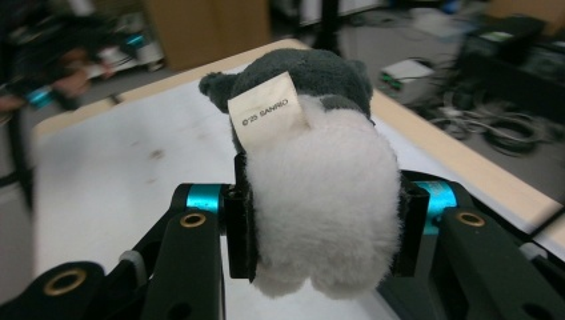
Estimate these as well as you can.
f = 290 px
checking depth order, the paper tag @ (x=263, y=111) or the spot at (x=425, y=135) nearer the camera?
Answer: It's the paper tag @ (x=263, y=111).
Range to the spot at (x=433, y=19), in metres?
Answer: It's roughly 2.334 metres from the lens.
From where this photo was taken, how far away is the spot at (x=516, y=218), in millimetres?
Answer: Its depth is about 354 millimetres.
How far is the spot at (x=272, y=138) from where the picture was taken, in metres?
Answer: Somewhere near 0.080 metres.
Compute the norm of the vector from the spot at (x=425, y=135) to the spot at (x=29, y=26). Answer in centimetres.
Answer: My estimate is 53.5 centimetres.
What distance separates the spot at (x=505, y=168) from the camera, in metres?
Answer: The spot at (x=505, y=168) sits about 1.220 metres away.
